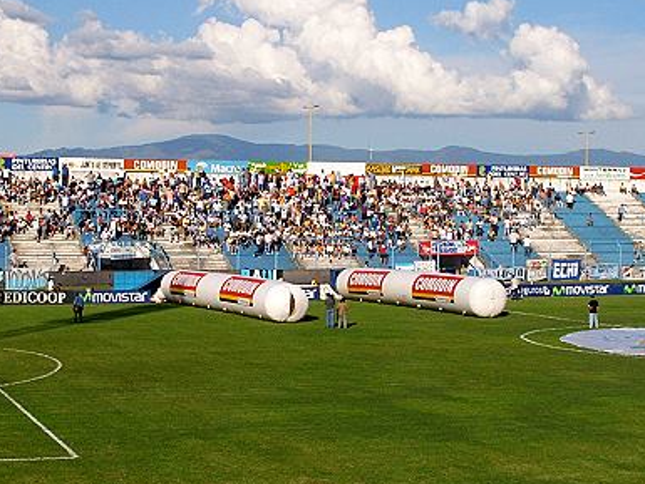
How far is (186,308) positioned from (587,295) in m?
27.9

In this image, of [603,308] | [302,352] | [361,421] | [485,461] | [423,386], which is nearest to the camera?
[485,461]

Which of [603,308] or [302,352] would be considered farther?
[603,308]

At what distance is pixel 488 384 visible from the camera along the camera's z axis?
39171 millimetres

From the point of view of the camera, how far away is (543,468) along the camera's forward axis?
26.5 metres

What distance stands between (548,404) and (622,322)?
28.5 metres

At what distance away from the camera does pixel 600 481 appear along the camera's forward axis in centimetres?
2539

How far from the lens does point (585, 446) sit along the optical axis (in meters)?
29.1

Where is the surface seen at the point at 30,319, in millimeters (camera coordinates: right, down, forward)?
(-14489, 3847, 60076)

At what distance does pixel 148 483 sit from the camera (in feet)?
79.8

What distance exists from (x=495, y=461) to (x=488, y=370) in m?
15.5

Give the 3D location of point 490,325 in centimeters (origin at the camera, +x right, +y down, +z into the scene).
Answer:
(799, 400, 5905)

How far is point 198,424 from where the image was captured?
31.0m

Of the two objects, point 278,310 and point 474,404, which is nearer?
point 474,404

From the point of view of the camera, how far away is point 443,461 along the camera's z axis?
2698 centimetres

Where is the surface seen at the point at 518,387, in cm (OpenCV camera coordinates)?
(608, 452, 3850)

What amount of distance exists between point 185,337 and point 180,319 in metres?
8.59

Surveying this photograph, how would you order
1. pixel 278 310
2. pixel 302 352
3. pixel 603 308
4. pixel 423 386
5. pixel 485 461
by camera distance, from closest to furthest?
1. pixel 485 461
2. pixel 423 386
3. pixel 302 352
4. pixel 278 310
5. pixel 603 308

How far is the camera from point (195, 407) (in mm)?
33619

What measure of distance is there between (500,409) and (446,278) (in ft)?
99.6

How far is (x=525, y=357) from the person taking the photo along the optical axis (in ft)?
153

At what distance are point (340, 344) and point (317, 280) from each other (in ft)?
91.2

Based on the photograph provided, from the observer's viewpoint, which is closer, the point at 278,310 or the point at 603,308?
the point at 278,310
